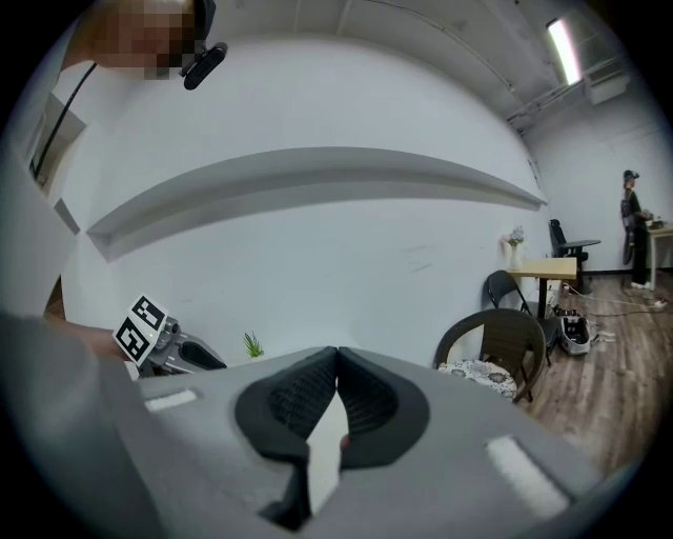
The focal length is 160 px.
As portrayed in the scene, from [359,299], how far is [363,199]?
17.88 inches

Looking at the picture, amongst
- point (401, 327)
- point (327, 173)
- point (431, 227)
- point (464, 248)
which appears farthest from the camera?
point (464, 248)

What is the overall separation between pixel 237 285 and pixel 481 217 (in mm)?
1583

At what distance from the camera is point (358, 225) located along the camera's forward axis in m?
0.69

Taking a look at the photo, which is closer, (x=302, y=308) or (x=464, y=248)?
(x=302, y=308)

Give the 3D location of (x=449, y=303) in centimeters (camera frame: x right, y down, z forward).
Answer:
(65.3, 20.8, 80.6)

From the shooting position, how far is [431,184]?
31.80 inches

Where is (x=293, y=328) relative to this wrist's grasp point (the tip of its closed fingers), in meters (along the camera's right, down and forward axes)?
(-0.170, 0.193, 0.501)

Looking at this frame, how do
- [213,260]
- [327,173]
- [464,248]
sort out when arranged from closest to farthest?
[213,260] < [327,173] < [464,248]

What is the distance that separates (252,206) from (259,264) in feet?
0.79

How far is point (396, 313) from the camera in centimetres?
71.8

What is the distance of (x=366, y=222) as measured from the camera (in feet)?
2.28

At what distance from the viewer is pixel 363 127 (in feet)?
1.75

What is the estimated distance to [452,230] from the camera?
83.1 cm

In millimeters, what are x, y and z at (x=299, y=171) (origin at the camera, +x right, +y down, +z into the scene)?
(-166, -417, 611)

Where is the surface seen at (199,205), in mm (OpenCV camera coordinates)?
(-590, -266, 524)

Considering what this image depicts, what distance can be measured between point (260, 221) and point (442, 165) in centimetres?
97.0

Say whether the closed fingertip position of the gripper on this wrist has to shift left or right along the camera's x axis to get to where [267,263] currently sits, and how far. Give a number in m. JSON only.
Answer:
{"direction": "left", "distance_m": 0.268}

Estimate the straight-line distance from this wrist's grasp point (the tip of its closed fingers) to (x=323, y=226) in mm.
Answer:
589

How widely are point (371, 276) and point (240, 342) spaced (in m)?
0.62

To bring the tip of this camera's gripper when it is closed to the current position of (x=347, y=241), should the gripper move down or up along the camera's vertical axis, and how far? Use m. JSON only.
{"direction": "up", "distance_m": 0.166}

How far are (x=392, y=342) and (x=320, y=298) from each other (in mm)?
422

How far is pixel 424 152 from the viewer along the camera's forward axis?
0.60 meters

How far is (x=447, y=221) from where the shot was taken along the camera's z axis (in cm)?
82.3

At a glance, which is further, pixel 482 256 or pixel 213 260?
pixel 482 256

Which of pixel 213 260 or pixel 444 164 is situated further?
pixel 444 164

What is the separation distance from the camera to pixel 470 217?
2.916ft
